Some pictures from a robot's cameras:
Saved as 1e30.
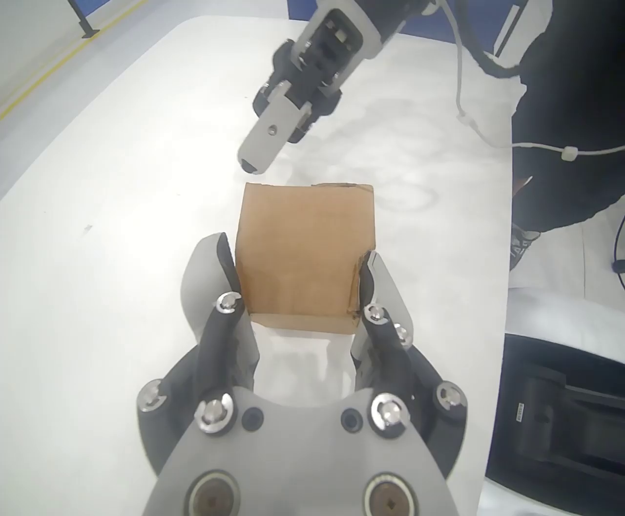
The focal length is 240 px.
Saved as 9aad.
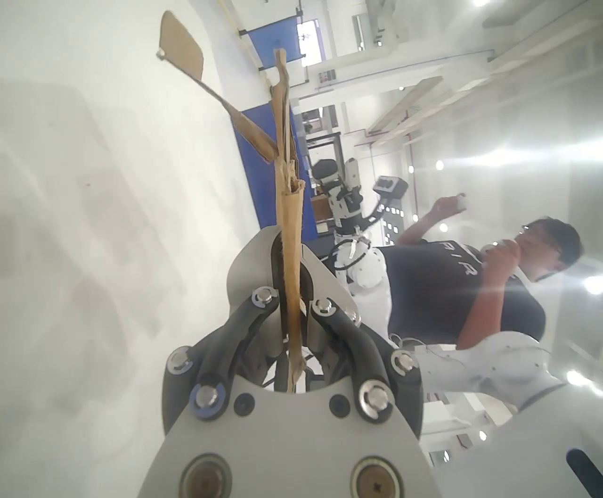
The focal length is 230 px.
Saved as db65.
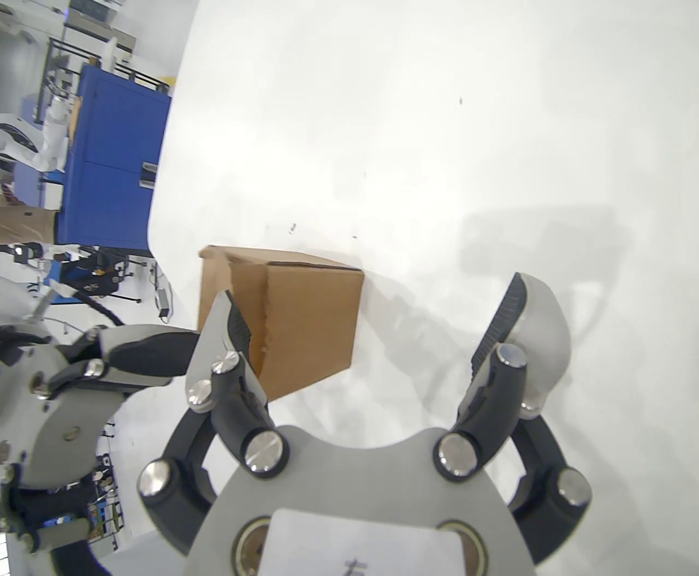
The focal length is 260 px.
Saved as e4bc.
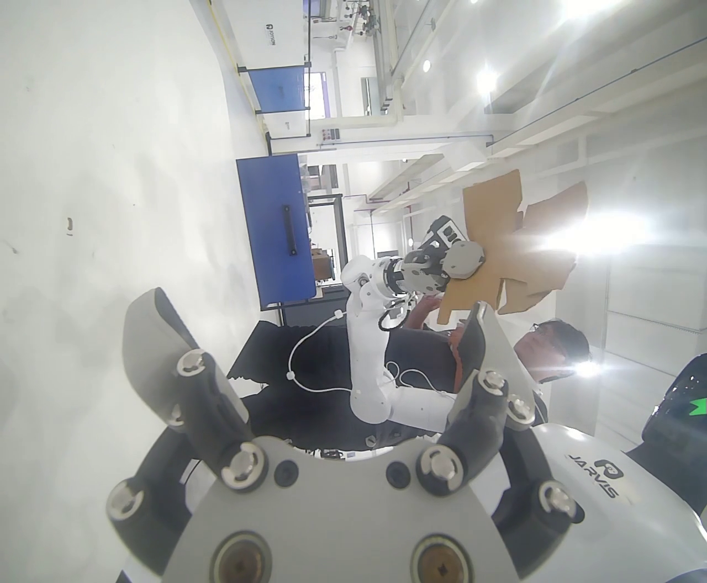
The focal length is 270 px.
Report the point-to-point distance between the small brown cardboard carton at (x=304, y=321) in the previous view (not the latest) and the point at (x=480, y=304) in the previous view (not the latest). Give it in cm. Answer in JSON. {"answer_cm": 10.2}
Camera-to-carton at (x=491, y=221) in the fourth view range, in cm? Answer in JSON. {"answer_cm": 31.0}
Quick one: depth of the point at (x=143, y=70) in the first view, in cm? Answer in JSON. {"answer_cm": 36.1}
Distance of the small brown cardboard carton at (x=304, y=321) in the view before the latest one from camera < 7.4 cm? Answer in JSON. {"answer": false}
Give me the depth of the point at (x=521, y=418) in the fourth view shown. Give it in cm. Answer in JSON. {"answer_cm": 8.1}
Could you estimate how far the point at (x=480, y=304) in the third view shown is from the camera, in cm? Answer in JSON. {"answer_cm": 14.6}
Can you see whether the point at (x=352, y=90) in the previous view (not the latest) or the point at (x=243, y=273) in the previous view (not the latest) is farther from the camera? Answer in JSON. {"answer": "point at (x=352, y=90) in the previous view (not the latest)"}
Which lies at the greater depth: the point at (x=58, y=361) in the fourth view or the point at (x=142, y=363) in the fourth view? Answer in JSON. {"answer": "point at (x=58, y=361) in the fourth view"}
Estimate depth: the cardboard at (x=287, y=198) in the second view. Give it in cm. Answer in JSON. {"answer_cm": 10.0}
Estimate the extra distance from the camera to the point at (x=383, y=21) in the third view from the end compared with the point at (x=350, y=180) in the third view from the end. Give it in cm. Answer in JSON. {"answer_cm": 421.1}
